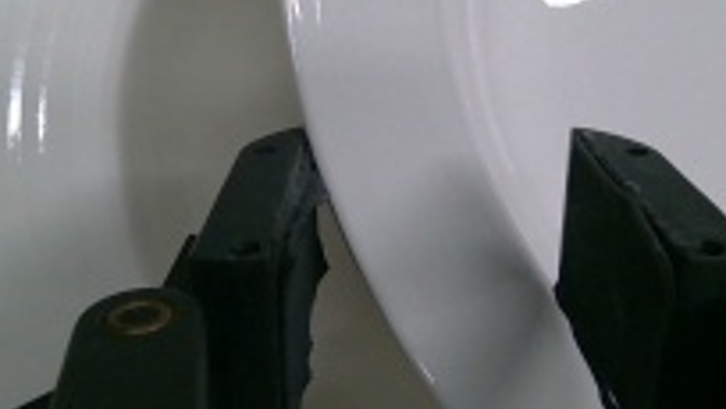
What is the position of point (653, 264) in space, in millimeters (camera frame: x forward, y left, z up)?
(76, -29, -6)

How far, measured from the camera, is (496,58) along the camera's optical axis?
15.2 cm

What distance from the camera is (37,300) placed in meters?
0.095

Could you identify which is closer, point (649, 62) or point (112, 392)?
point (112, 392)

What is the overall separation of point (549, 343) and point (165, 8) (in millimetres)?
84

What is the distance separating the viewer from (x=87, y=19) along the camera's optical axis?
0.118m

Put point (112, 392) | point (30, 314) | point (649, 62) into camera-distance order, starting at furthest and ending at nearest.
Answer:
point (649, 62) → point (30, 314) → point (112, 392)

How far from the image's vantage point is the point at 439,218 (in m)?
0.100

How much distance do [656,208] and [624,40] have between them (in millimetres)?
105

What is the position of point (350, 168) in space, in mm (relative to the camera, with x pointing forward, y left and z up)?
(96, 1, 5)

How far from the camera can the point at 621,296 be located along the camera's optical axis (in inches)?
3.26

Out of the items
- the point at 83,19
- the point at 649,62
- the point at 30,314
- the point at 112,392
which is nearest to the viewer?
the point at 112,392

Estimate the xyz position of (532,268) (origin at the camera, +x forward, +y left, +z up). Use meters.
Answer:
(0.104, -0.023, -0.008)

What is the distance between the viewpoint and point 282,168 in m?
0.093

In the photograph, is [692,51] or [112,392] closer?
[112,392]

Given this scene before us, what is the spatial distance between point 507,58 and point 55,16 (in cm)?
8.5

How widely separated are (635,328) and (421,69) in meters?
0.047

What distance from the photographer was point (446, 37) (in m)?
0.120

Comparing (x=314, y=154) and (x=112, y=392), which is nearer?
(x=112, y=392)

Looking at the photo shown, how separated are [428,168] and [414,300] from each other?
0.70 inches

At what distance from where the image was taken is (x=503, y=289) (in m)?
0.099

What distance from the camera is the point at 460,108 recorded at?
111mm
